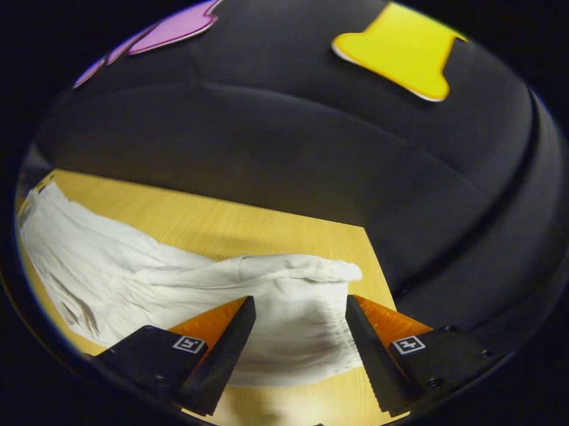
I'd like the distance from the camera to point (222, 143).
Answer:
It's roughly 26.0 centimetres from the lens.
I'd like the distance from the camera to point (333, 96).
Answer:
It's roughly 19.8 centimetres from the lens.
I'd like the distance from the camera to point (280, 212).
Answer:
It's roughly 38.2 centimetres from the lens.
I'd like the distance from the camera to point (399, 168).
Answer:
It's roughly 28.2 centimetres from the lens.
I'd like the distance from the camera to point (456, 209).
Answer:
It's roughly 29.3 centimetres from the lens.
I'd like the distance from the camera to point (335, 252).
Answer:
It's roughly 31.0 centimetres from the lens.
